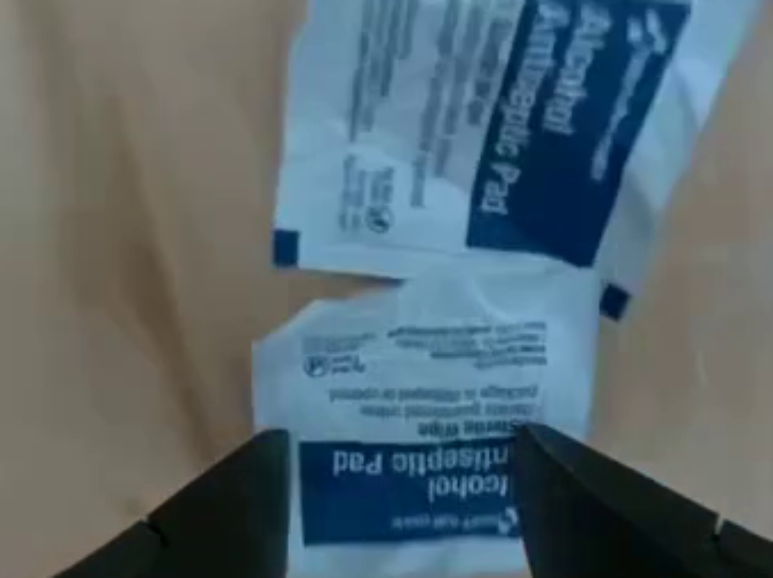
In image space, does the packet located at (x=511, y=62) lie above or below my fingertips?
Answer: Above
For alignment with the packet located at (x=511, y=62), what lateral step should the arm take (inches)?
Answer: Right by 0.5 inches
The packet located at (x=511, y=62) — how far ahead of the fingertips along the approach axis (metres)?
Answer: 0.006 metres
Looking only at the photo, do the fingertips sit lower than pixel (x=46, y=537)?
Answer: No
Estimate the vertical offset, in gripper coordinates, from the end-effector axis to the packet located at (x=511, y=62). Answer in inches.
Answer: Up by 2.1 inches
